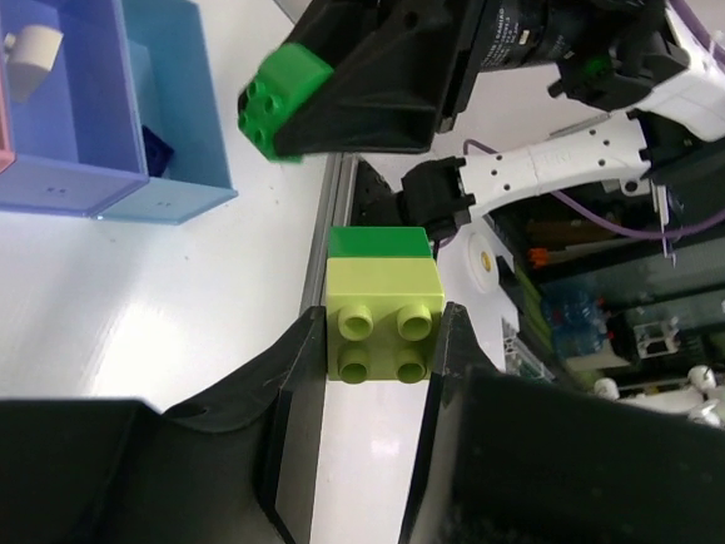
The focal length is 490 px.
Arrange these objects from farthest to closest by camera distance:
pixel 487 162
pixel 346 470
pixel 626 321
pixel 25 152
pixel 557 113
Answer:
pixel 626 321 → pixel 557 113 → pixel 487 162 → pixel 346 470 → pixel 25 152

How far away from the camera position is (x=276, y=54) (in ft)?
0.756

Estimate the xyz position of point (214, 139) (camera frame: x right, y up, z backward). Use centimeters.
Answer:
(-11.5, 10.3, -38.3)

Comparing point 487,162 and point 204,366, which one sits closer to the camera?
point 204,366

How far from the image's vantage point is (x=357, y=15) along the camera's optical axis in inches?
9.56

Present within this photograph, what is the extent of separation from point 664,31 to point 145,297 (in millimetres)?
400

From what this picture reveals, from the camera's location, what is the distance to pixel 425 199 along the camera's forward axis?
56.7 centimetres

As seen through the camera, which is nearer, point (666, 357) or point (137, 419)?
point (137, 419)

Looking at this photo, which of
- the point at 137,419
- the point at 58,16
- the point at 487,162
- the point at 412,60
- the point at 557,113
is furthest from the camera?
the point at 557,113

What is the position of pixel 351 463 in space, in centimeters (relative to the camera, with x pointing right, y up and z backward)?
(-1.1, -19.5, -50.4)

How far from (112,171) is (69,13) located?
6.32 inches

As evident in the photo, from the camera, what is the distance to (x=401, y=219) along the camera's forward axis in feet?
1.974

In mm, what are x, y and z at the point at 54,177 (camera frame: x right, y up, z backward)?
(-174, 54, -278)

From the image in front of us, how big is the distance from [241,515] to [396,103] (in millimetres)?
201

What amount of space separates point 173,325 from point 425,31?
0.285m

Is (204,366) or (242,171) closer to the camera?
(204,366)

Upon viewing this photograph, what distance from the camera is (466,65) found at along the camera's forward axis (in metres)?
0.232

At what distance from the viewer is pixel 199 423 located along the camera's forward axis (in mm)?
68

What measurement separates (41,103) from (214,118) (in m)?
0.116

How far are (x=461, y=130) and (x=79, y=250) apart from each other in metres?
0.692

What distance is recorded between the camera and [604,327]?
4195 mm

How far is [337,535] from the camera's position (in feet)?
1.510

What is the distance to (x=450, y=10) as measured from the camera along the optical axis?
8.13 inches
